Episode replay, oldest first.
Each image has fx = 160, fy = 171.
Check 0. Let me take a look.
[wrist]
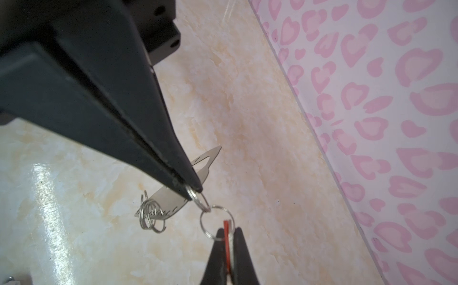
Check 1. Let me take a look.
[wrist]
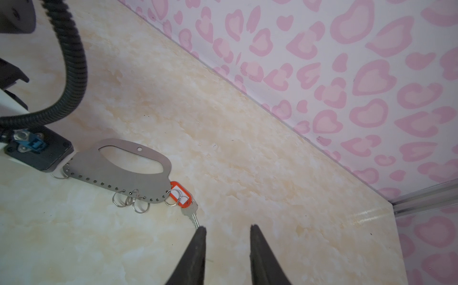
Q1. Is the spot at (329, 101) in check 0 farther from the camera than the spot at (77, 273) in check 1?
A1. yes

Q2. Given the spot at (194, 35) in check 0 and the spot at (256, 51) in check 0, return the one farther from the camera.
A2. the spot at (256, 51) in check 0

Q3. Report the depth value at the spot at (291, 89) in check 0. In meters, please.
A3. about 0.509 metres

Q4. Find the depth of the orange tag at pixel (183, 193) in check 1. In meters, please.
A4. about 0.262 metres

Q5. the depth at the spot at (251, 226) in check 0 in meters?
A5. about 0.338 metres

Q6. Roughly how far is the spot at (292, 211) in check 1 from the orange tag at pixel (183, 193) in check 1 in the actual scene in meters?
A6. about 0.213 metres

